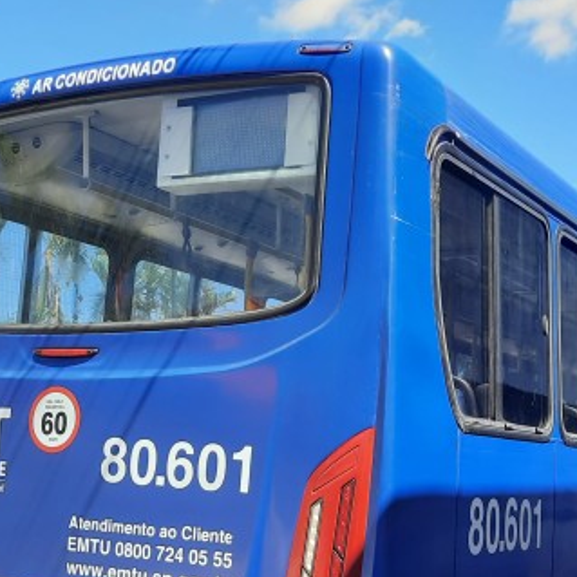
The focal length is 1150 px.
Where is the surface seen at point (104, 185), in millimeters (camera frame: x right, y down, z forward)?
(-666, -369, 4236)

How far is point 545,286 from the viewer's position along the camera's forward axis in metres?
4.82

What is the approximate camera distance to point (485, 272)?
4272mm

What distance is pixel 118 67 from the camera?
4.27 m

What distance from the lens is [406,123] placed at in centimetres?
383

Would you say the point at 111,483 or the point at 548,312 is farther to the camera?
the point at 548,312

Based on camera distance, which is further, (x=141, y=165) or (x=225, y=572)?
(x=141, y=165)

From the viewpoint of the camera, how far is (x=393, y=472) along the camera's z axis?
3500 millimetres

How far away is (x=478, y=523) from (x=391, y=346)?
86cm

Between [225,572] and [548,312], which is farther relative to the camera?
[548,312]

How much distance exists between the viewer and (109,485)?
12.5 feet

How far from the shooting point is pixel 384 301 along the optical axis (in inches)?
141

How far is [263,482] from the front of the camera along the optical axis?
11.6 ft

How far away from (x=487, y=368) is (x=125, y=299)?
4.38 ft

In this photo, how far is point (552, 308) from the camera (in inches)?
191

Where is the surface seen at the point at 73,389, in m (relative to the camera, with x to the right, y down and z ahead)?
(-0.74, 0.35, 3.97)

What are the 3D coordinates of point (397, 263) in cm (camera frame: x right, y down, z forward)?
(34, -8, 366)

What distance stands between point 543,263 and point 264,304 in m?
1.57

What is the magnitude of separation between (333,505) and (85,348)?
1.11 m

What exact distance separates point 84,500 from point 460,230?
1620 mm

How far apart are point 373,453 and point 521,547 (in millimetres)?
1178
